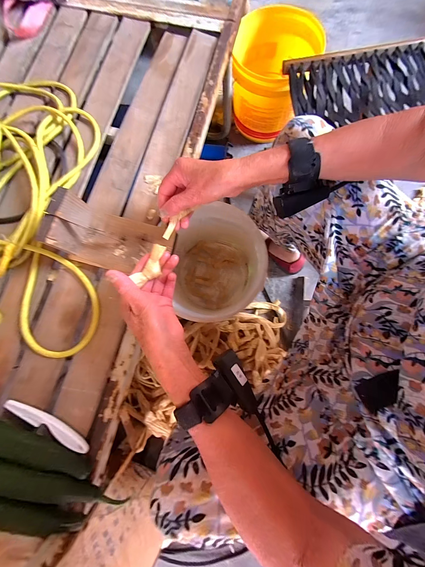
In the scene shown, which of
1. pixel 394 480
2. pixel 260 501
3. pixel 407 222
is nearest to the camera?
pixel 260 501

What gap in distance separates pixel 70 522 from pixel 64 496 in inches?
1.49

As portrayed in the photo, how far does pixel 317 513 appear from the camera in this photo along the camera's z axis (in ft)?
0.721

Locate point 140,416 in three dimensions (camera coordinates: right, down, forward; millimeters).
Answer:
(-179, 321, 596)

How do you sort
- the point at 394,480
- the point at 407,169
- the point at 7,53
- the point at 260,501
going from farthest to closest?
the point at 7,53 > the point at 394,480 > the point at 407,169 > the point at 260,501

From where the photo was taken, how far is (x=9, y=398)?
1.158ft

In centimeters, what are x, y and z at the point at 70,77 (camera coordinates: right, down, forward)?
(-28.6, -41.8, 41.3)

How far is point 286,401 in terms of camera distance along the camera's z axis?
0.332m

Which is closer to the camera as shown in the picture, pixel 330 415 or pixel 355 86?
pixel 330 415

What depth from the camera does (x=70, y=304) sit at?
1.202 feet

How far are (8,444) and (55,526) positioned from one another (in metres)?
0.118

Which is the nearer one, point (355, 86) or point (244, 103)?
point (355, 86)

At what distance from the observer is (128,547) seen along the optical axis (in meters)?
0.496

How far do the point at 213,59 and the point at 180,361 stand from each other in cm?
55.1

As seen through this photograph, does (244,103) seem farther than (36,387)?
Yes

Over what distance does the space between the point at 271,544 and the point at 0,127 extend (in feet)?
2.177

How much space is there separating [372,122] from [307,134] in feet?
0.261

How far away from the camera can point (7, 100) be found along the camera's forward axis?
0.418m

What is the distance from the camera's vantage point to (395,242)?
0.295 m

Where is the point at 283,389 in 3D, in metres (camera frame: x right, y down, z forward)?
(0.103, 0.149, 0.339)

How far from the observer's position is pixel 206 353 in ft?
1.951

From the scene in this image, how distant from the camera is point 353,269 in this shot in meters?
0.340

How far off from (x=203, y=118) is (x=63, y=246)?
327mm
